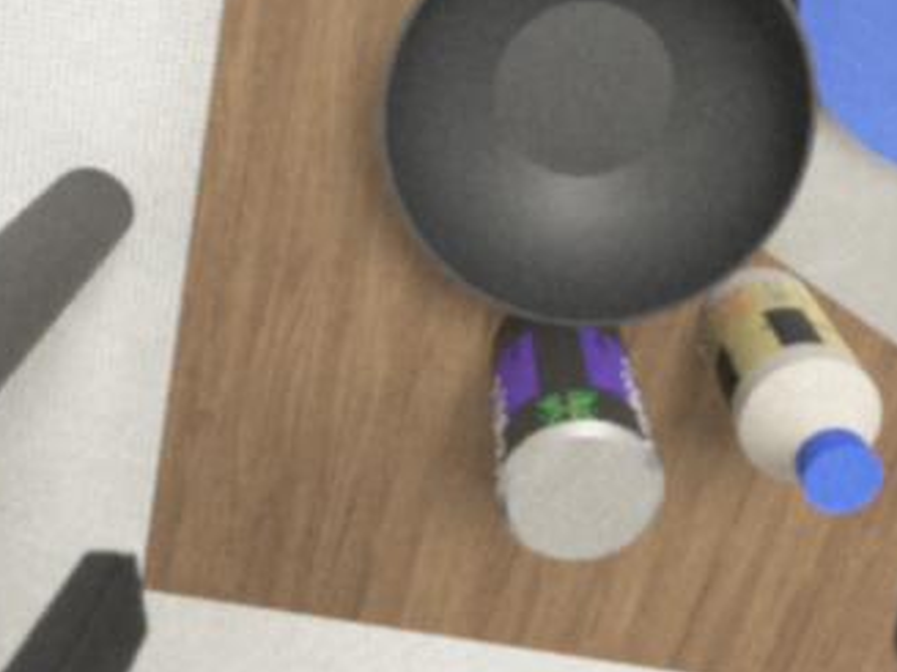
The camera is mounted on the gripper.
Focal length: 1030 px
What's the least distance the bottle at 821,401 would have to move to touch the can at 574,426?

0.036 m

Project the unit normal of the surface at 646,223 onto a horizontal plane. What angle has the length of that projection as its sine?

39 degrees

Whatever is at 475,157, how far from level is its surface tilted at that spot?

33 degrees

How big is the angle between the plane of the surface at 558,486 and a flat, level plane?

0 degrees

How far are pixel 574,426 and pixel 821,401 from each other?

0.100 m

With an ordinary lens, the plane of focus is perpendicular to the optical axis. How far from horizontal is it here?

28 degrees

